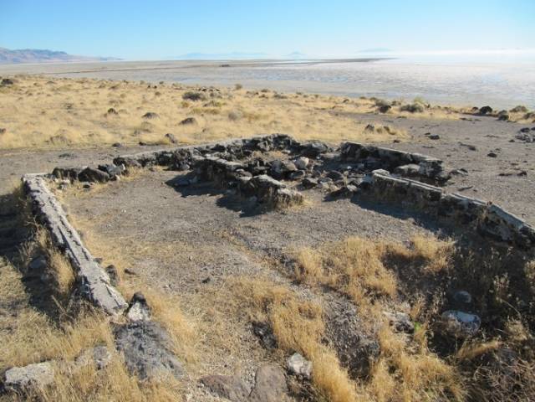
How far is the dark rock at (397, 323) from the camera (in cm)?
525.0
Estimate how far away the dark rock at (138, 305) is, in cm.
493.4
